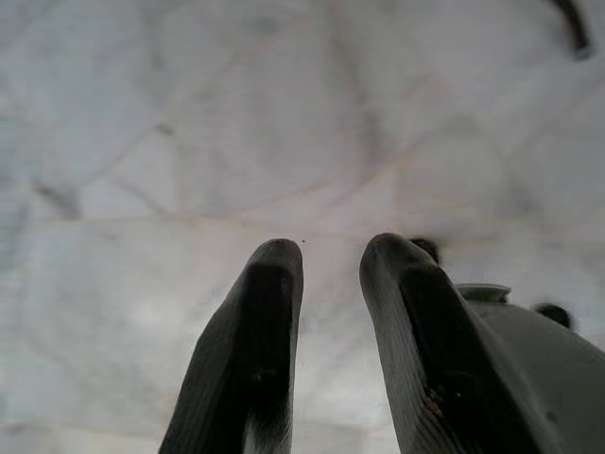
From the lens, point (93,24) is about 79.0 cm away.
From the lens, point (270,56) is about 74.3 cm away.
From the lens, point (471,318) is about 6.6 cm away.
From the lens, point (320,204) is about 67.7 cm away.
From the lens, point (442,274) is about 7.6 cm away.
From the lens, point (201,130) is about 74.6 cm away.
